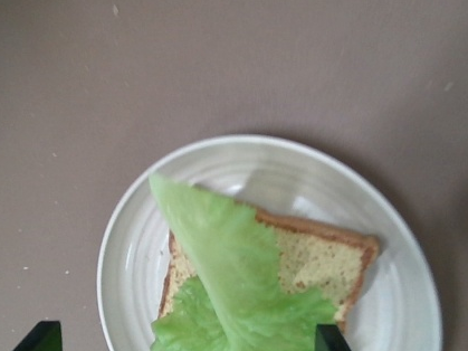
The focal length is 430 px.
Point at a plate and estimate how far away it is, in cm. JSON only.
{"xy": [279, 174], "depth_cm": 23.6}
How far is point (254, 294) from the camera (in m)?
0.216
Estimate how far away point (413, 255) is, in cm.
20.8
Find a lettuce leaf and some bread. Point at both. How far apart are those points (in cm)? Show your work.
Lettuce leaf: at (232, 348), depth ≈ 21.7 cm
Bread: at (326, 257), depth ≈ 22.1 cm
Difference across the image ≈ 6.6 cm
Depth difference = 22.1 - 21.7 = 0.4 cm
Total distance = √(difference across the image² + depth difference²) = √(6.6² + 0.4²) = 6.6 cm
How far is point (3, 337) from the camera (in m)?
0.353
